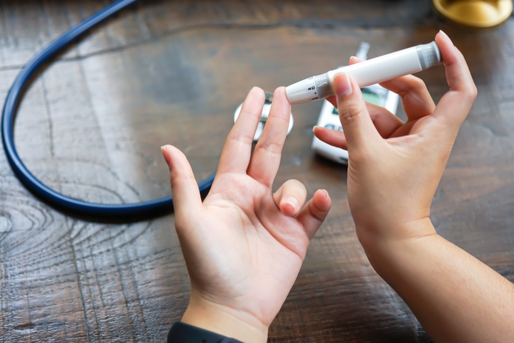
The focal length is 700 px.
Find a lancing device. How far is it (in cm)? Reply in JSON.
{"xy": [367, 72], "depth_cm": 44.9}
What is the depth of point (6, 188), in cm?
51.2
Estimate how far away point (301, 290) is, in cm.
47.5
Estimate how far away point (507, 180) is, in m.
0.533
